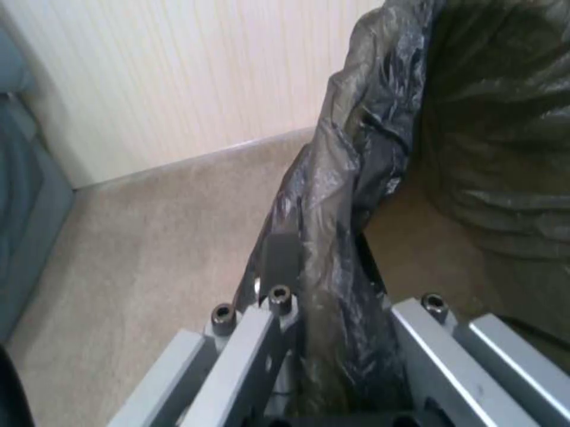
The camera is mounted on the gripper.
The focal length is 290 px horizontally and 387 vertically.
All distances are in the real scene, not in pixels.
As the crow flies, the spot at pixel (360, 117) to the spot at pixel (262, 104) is 73 cm.
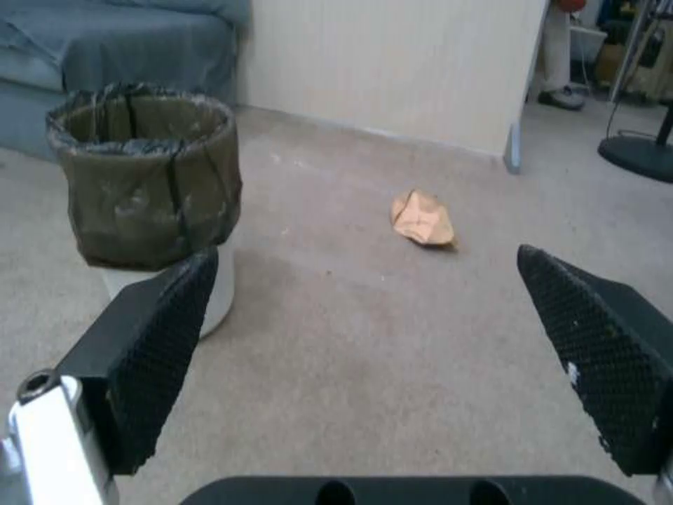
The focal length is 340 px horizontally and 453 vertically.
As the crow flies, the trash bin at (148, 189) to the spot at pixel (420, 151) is 114 cm.
